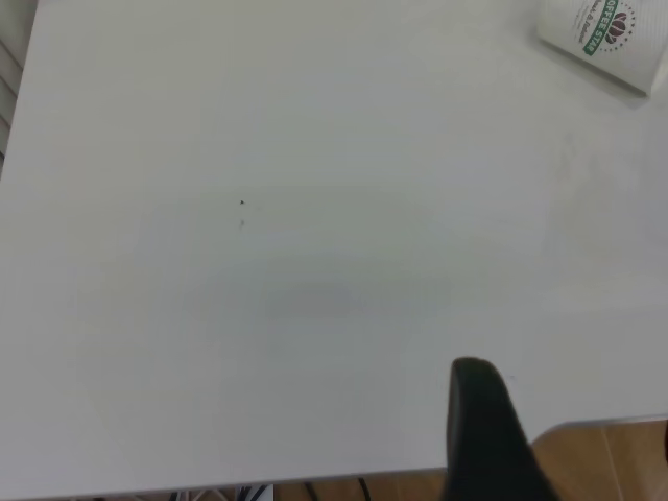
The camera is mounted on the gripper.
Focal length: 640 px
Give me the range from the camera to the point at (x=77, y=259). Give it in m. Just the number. 0.535
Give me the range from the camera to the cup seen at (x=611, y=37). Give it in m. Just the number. 0.556
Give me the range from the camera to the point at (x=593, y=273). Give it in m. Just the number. 0.511
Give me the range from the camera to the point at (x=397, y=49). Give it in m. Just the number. 0.628
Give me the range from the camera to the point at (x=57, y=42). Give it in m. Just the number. 0.648
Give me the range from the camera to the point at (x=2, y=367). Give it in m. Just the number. 0.494
